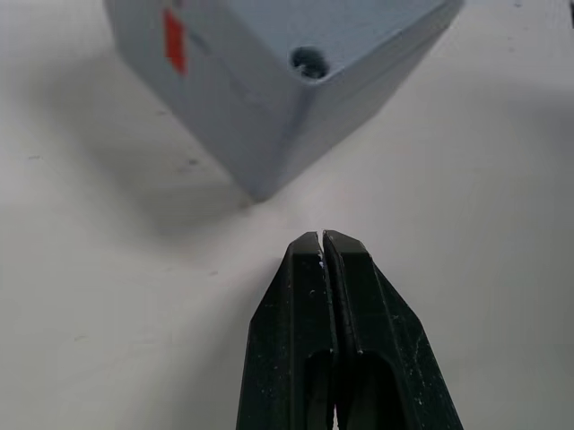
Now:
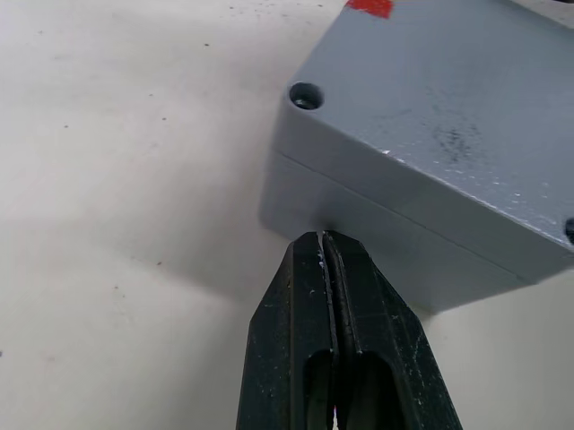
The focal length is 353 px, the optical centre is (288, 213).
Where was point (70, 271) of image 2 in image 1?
out of view
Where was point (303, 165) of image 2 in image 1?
moved
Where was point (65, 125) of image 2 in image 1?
out of view
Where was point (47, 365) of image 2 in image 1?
out of view
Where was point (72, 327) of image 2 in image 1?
out of view
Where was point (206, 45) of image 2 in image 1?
out of view
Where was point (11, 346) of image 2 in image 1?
out of view
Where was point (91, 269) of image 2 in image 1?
out of view
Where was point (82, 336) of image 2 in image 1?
out of view
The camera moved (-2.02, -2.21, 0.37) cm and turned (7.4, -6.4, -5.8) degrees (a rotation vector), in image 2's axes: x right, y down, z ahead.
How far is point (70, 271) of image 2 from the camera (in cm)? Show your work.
Match in image 1: out of view, so can't triangulate
Depth by eye: about 10.1 cm
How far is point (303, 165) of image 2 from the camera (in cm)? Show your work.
Match in image 1: it moved, so can't triangulate
Depth by eye: about 7.9 cm
